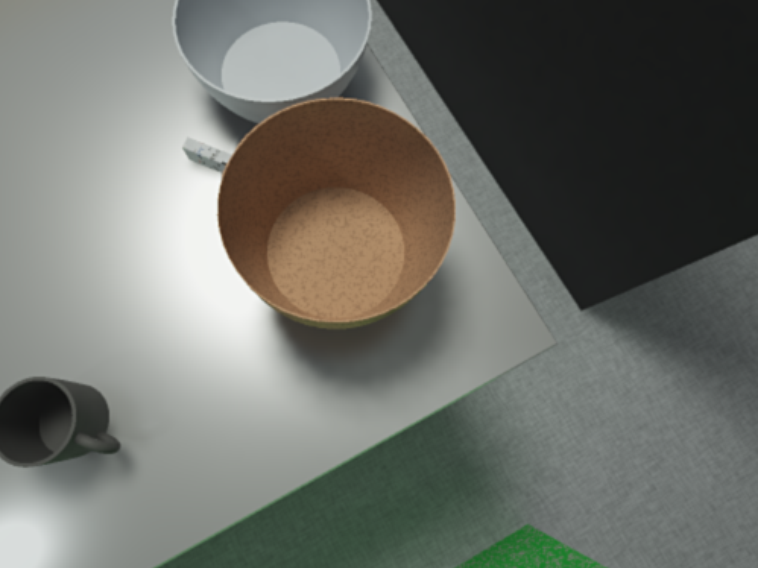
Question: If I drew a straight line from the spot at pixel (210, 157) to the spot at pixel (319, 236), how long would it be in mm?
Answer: 145

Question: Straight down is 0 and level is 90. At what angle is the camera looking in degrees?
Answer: 14

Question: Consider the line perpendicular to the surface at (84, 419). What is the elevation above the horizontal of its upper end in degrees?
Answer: 1

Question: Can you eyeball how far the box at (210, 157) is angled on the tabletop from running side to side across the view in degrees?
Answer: 22

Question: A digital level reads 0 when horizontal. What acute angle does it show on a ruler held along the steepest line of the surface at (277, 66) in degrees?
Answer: 0

